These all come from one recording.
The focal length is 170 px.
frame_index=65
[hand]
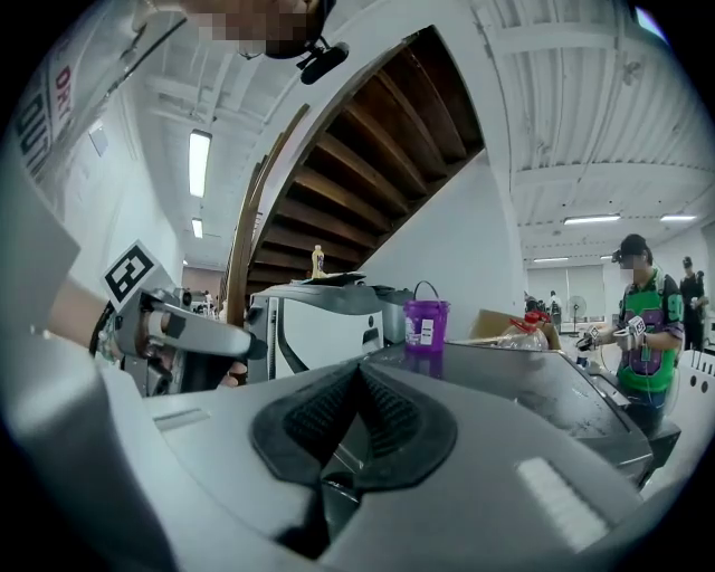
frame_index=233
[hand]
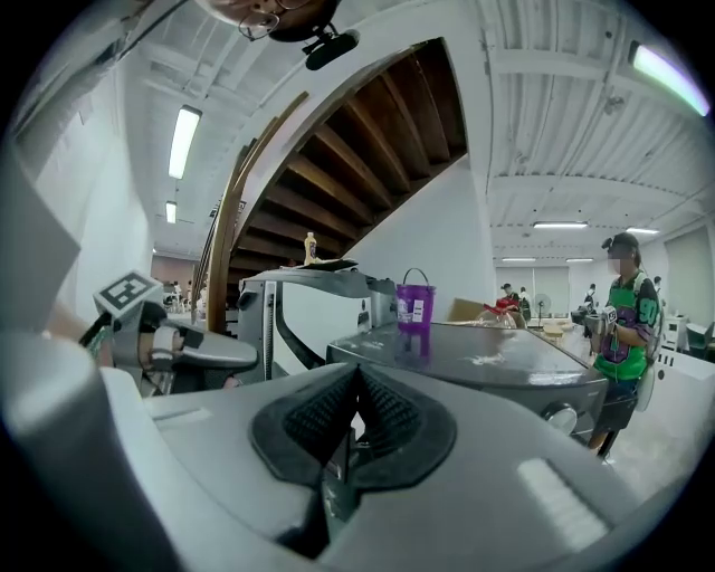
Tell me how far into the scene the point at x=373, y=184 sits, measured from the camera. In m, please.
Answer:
1.43 meters
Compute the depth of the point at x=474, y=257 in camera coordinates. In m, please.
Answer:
1.46 meters
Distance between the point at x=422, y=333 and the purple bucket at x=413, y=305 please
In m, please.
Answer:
0.12 meters
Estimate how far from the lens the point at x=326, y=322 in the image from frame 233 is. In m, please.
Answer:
0.65 meters
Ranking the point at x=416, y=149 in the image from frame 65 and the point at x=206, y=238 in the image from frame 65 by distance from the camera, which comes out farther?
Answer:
The point at x=206, y=238 in the image from frame 65
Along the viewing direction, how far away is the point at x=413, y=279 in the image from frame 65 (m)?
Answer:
1.70 meters
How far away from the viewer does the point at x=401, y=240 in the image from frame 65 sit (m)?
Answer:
1.81 meters
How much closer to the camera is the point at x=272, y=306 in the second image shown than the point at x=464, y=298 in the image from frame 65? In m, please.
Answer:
0.72 meters
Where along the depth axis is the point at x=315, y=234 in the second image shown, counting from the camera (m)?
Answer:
1.75 meters
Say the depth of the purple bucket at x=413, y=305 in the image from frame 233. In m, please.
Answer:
0.63 meters
